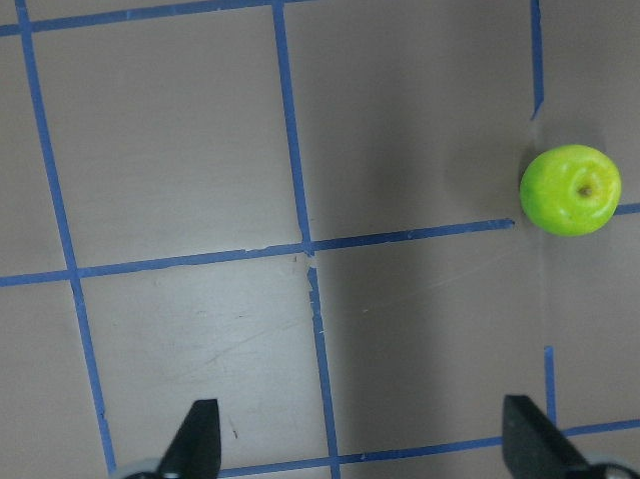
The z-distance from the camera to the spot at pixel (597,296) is 0.482m.
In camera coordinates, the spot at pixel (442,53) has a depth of 0.443m.
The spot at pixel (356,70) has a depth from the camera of 0.444m.
